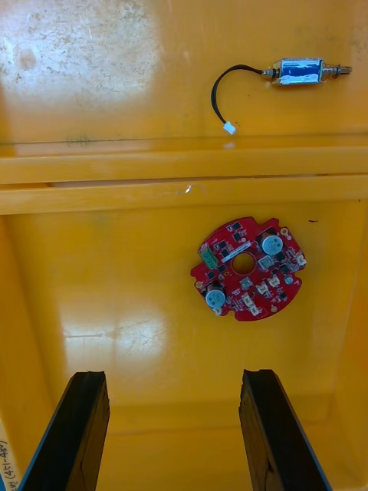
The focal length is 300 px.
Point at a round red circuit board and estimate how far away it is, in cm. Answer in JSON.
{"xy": [246, 268], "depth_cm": 26.2}
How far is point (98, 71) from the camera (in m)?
0.210
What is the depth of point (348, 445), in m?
0.303
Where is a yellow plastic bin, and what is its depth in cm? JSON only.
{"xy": [92, 307], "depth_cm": 27.4}
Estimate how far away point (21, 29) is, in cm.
20.0
